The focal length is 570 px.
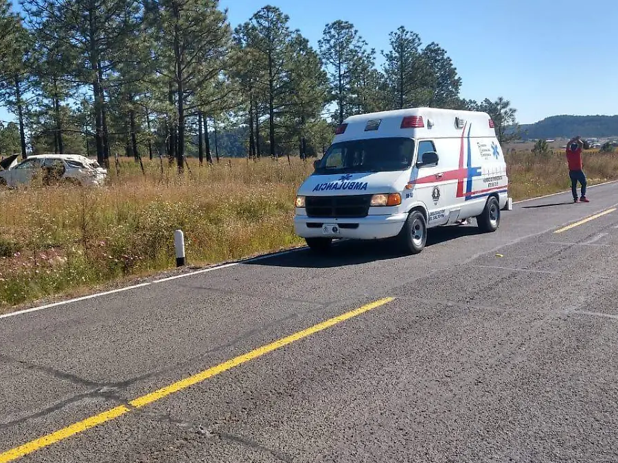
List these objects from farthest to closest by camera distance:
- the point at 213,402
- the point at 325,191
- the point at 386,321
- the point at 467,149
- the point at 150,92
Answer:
the point at 150,92 > the point at 467,149 > the point at 325,191 > the point at 386,321 > the point at 213,402

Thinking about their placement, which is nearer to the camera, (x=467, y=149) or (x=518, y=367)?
(x=518, y=367)

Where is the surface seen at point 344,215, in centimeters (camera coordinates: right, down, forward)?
(60, -27, 967)

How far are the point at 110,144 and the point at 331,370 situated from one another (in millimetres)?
33393

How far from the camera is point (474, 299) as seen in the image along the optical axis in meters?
6.75

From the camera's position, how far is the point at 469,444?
11.2 ft

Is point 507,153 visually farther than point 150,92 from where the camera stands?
Yes

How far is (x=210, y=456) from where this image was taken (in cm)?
329

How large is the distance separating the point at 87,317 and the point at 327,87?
4731 cm

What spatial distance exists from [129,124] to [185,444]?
29.2 m

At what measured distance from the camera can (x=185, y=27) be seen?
2797 centimetres

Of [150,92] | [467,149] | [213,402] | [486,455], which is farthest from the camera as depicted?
[150,92]

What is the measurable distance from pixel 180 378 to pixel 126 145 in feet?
114

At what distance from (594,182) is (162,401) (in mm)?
31068

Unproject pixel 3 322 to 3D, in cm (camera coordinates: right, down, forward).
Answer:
(-343, 103, 627)

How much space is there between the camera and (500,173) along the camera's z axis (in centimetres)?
1339

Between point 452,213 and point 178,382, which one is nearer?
point 178,382

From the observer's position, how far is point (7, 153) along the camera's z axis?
5841cm

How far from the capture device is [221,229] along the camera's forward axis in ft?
38.0

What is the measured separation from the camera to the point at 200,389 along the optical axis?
424 centimetres

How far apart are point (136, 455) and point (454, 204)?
9.13 metres

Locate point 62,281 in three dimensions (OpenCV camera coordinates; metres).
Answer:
(-3.74, 0.76, 8.50)

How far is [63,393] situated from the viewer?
4217mm
